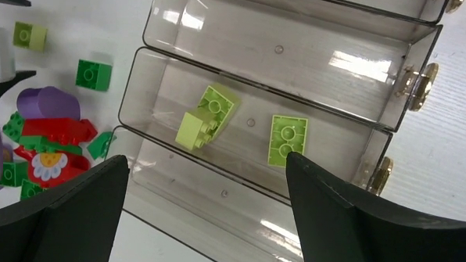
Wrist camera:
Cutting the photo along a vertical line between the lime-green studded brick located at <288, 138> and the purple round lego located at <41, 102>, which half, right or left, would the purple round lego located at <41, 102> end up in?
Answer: Left
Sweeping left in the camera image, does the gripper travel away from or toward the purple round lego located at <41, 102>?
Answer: Toward
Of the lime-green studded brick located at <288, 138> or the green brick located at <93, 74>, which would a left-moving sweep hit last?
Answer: The green brick
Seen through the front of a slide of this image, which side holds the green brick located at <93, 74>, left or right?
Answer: Left
